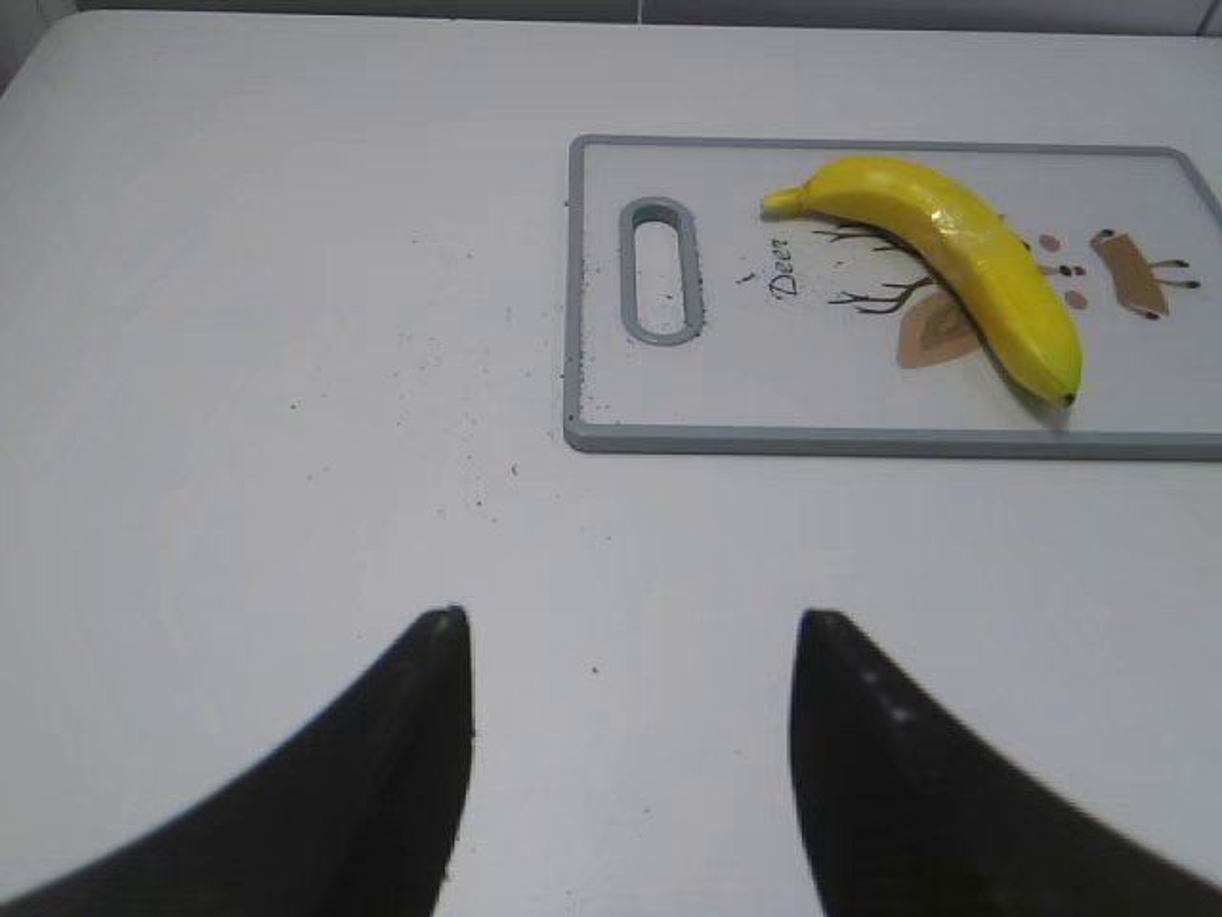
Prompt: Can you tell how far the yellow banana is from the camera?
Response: 44.5cm

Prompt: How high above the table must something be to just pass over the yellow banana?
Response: 3.4cm

